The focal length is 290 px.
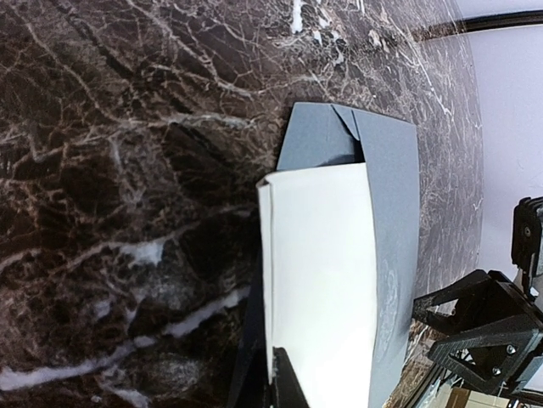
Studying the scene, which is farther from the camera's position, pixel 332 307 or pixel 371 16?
pixel 371 16

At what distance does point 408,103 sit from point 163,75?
0.578ft

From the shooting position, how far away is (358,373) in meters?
0.152

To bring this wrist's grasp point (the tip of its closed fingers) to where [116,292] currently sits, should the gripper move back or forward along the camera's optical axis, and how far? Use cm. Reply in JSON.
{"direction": "back", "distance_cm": 2.8}

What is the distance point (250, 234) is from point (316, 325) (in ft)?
0.176

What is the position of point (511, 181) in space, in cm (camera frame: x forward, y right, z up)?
(54.7, 62.0, 5.9)

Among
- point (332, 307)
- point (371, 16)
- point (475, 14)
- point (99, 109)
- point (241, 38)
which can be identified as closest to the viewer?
point (99, 109)

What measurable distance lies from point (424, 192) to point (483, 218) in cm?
58.4

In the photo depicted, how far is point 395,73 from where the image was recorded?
169mm

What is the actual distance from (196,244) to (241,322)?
3.3 centimetres

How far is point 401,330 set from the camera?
0.191 metres

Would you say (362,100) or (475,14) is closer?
(362,100)

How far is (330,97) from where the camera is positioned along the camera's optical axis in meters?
0.118

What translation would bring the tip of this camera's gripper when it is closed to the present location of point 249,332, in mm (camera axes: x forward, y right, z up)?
(2, -7, 10)

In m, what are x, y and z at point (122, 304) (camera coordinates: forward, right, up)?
(0.066, -0.036, -0.025)

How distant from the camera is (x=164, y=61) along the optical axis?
0.228 feet

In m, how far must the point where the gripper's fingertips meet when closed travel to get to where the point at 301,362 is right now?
0.027

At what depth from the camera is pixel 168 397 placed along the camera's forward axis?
0.242 ft

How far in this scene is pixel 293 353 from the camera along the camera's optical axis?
0.107 metres

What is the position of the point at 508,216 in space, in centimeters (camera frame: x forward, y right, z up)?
(55.0, 61.2, -2.8)

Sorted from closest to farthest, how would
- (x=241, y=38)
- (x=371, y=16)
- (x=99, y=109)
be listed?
(x=99, y=109) < (x=241, y=38) < (x=371, y=16)

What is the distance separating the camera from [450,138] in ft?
0.913

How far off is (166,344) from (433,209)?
9.38 inches

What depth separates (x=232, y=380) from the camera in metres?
0.090

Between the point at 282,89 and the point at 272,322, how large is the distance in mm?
82

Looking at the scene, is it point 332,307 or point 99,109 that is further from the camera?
point 332,307

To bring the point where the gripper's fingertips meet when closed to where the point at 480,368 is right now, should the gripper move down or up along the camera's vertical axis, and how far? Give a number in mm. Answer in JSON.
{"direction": "down", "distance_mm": 68}
